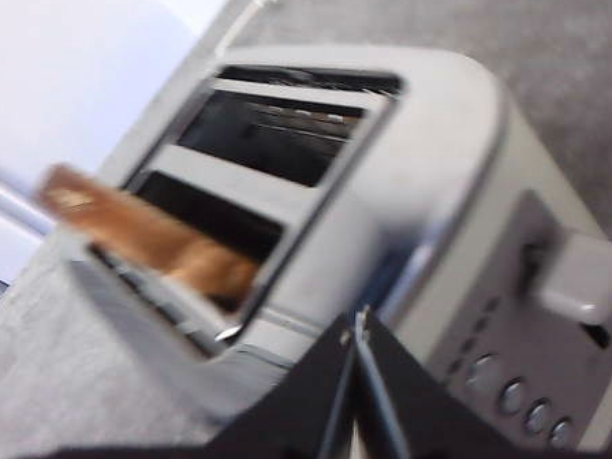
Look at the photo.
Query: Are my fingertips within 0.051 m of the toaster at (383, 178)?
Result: No
